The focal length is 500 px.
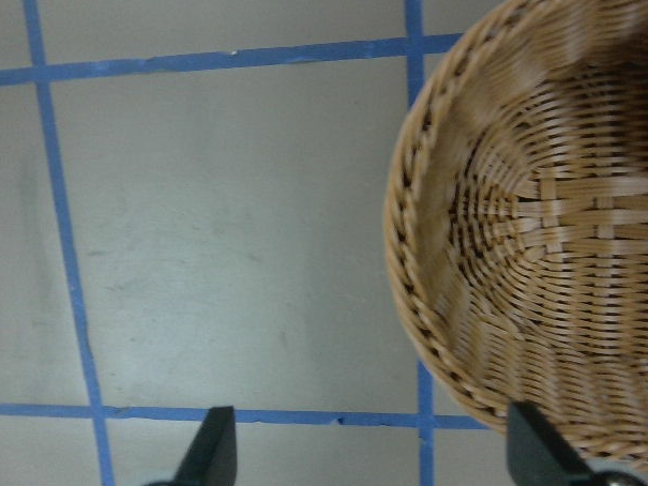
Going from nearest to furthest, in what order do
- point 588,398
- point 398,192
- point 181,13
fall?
point 398,192 → point 588,398 → point 181,13

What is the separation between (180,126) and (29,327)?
18.8 centimetres

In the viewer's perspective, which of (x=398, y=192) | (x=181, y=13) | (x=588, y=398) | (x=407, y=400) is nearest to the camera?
(x=398, y=192)

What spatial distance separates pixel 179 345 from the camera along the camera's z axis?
1.144 ft

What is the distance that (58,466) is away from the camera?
1.267 ft

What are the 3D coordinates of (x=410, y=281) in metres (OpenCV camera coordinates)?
(0.043, 0.019, 0.244)

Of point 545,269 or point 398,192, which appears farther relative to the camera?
point 545,269

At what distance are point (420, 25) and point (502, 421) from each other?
21.9 centimetres

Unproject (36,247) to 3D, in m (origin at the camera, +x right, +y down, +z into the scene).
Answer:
(-0.199, 0.003, 0.348)

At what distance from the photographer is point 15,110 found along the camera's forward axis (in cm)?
32.8

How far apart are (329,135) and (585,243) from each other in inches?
6.38

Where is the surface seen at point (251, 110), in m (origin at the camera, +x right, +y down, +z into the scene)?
(-0.045, -0.081, 0.306)

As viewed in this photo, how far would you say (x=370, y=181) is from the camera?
1.002 feet

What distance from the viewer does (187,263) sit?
33.4 cm

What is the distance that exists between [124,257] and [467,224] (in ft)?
0.740

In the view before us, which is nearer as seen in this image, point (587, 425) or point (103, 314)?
point (587, 425)

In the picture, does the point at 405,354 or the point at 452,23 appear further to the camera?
the point at 405,354

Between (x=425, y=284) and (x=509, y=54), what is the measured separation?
4.59 inches

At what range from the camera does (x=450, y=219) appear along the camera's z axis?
292 mm

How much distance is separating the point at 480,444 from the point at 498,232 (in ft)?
0.487

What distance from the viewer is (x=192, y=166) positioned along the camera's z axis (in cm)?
32.0

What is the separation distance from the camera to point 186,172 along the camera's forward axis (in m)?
0.321

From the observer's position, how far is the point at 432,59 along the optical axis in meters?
0.285
